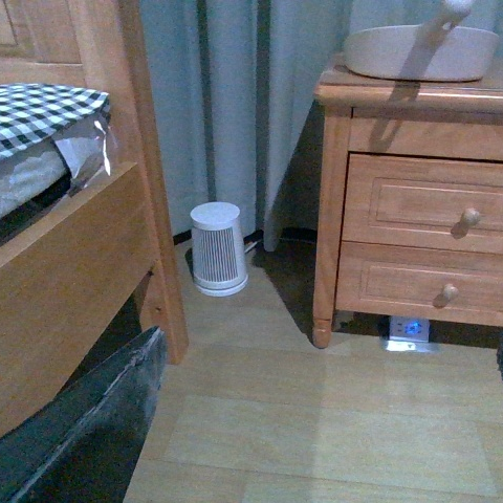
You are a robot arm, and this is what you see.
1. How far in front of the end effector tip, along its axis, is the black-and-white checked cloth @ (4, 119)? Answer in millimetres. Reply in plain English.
Looking down the gripper's axis, the fingertips are behind the black-and-white checked cloth @ (4, 119) by 323 mm.
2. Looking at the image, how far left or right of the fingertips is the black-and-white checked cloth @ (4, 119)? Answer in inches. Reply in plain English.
The side-to-side move that centers the gripper on the black-and-white checked cloth @ (4, 119) is 11.0 in left.
